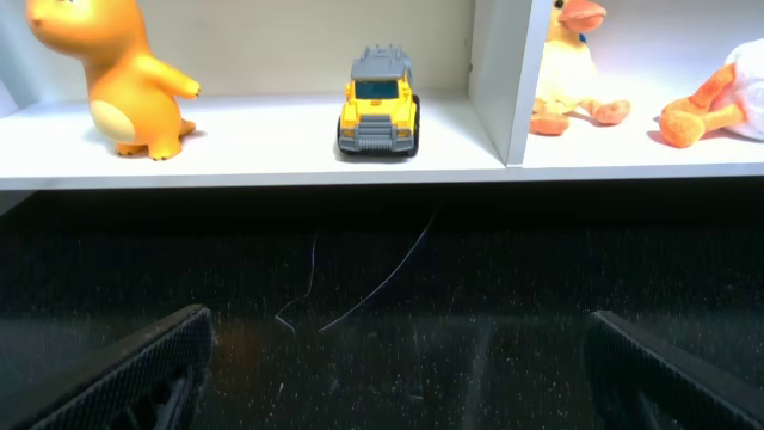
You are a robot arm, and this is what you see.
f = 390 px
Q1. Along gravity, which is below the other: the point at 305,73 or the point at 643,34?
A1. the point at 305,73

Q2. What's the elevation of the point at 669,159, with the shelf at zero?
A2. 0.0 centimetres

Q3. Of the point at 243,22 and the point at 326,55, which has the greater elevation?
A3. the point at 243,22

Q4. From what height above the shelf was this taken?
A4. 14.4 centimetres

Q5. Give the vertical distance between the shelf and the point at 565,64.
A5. 5.1 centimetres

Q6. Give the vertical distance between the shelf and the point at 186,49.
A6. 5.3 centimetres

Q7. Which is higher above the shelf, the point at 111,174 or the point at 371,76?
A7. the point at 371,76

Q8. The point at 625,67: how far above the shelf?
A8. 2.3 centimetres

